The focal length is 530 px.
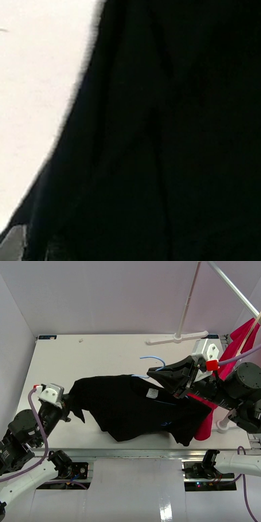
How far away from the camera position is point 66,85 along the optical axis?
2.007ft

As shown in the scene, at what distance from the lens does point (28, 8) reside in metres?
0.69

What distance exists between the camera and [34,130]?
0.57 meters

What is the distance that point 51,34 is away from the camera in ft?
2.17

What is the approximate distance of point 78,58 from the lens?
0.64m
